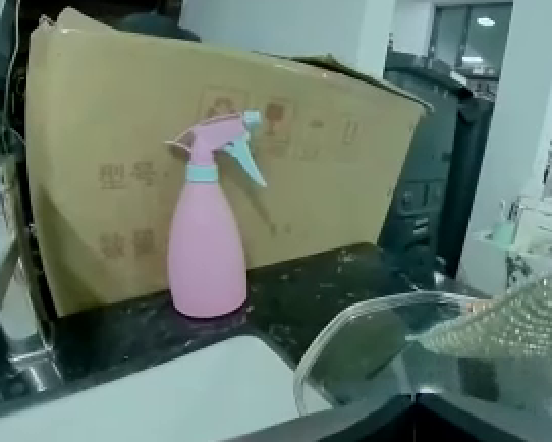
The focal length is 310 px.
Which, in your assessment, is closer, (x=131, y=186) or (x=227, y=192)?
(x=131, y=186)

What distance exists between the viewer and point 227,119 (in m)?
0.31

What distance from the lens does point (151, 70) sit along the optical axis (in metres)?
0.30

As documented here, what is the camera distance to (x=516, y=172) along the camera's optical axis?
40.12 inches

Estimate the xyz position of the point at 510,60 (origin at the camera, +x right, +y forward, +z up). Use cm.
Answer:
(93.5, 99.4, 74.7)

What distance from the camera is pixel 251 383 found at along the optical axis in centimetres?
26.2

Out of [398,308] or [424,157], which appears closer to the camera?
[398,308]

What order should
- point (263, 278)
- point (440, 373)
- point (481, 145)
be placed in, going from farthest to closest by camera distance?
point (481, 145)
point (263, 278)
point (440, 373)

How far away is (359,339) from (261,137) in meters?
0.25

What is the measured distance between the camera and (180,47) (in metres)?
0.30

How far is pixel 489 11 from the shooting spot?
13.073 feet

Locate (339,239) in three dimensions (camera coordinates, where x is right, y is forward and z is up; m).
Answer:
(0.105, 0.523, -0.031)

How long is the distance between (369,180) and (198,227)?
0.981 feet

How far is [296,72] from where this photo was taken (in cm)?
35.5

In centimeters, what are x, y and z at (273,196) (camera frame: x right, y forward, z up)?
(-0.3, 42.0, 3.2)

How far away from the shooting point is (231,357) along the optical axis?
0.29 meters

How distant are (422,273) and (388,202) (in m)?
0.17

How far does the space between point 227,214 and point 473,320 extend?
277 millimetres

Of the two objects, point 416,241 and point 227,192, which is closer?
point 227,192

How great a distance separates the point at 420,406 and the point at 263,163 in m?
0.34

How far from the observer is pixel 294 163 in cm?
41.2

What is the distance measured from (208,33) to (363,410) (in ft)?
5.78

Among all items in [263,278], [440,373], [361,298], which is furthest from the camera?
[263,278]
